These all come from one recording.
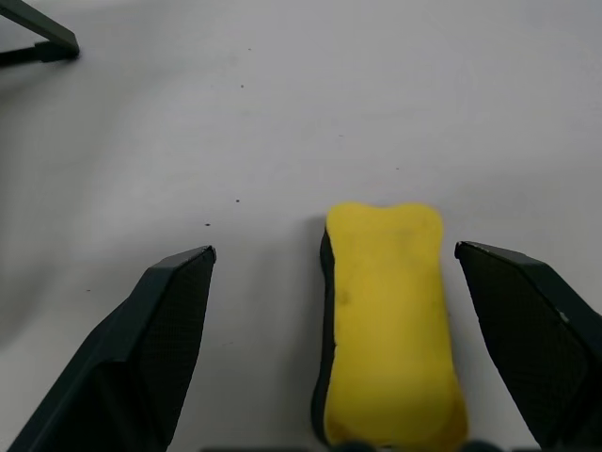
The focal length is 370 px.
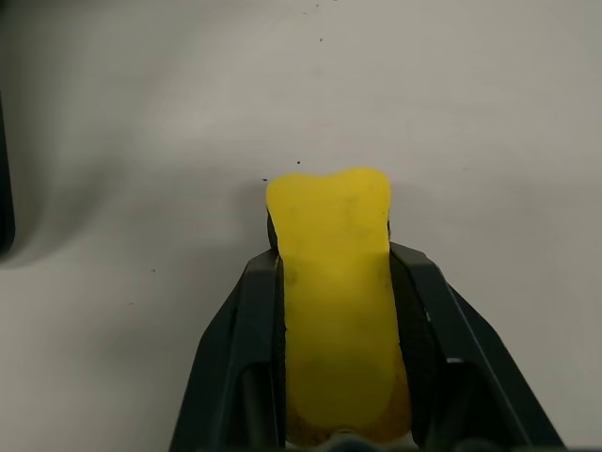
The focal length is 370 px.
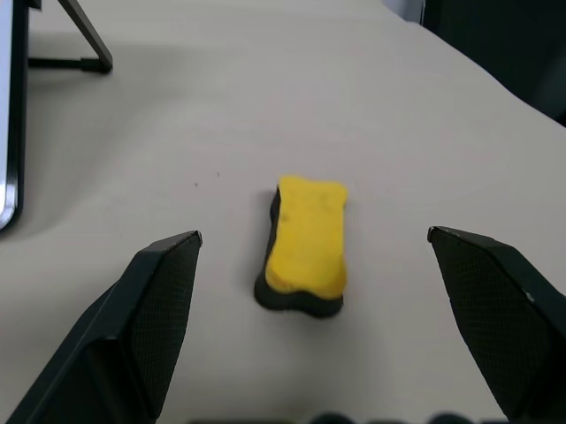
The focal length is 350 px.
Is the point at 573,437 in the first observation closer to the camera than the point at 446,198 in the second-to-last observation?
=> yes
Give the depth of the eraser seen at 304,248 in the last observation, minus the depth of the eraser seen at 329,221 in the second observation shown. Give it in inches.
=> 2 in
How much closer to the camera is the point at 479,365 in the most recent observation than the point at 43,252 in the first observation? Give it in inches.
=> 2 in
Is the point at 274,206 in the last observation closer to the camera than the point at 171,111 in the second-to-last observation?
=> no
